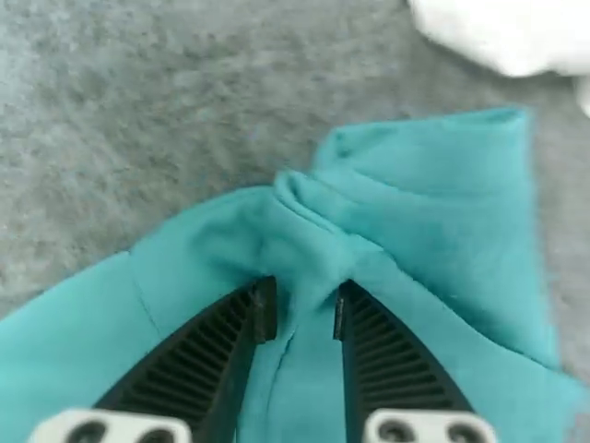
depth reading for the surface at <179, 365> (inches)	3.5
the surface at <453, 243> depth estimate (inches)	4.7
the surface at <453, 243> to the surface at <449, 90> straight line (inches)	1.9
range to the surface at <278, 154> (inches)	5.0
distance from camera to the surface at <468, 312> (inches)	5.0
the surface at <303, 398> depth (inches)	5.0
